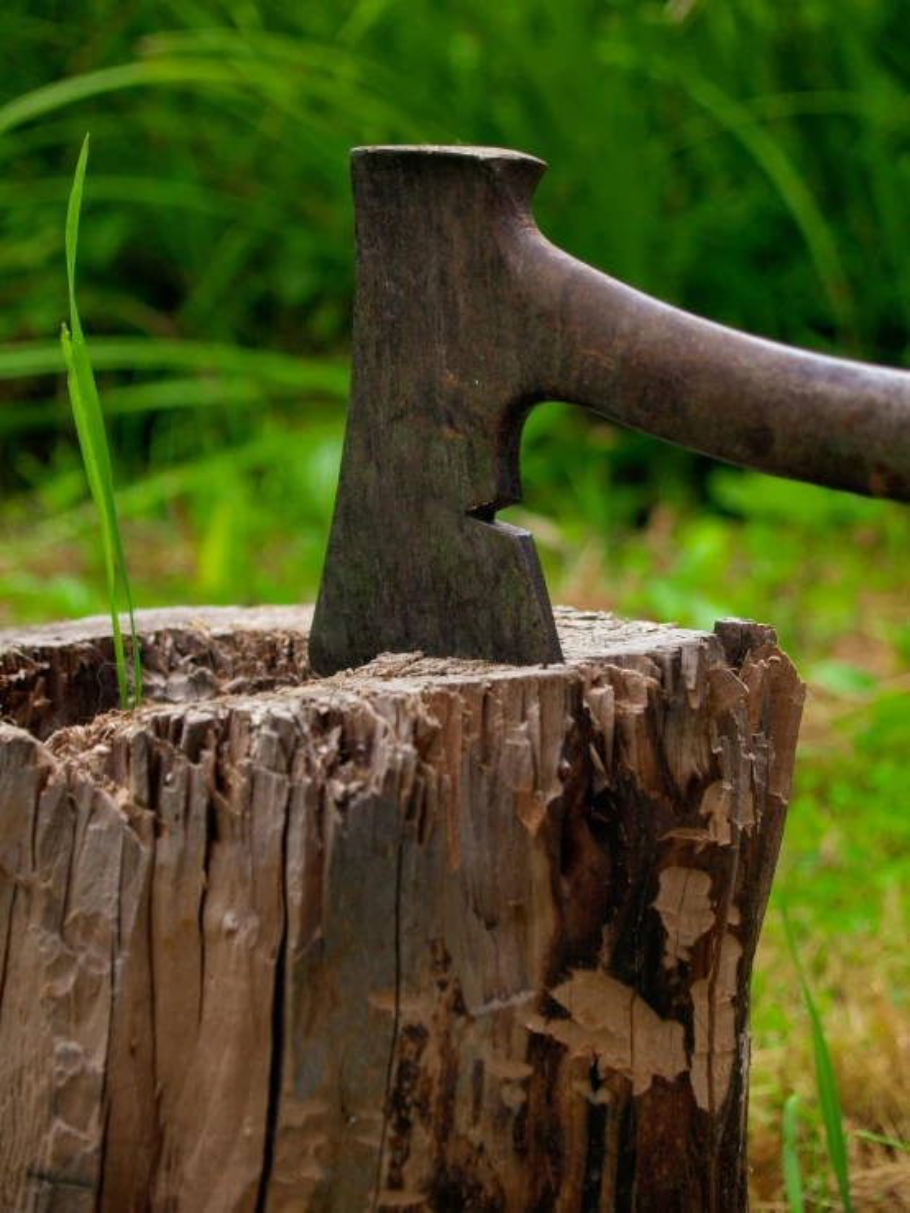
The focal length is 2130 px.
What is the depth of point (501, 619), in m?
0.58
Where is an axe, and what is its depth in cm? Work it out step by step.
Position in the image: (508, 358)
Edges: (345, 437), (902, 373)
Span in the image = √((902 − 345)² + (437 − 373)²) = 561 px
Actual span ≈ 15.0 cm
Depth = focal length × actual span / span in the image = 2130 × 15.0 / 561 = 57.0 cm
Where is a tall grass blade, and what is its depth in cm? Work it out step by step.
Position in the image: (96, 447)
Edges: (86, 137), (125, 708)
Span in the image = √((125 − 86)² + (708 − 137)²) = 572 px
Actual span ≈ 15.4 cm
Depth = focal length × actual span / span in the image = 2130 × 15.4 / 572 = 57.3 cm
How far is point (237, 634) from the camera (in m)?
0.69
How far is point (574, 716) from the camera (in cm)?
55.0
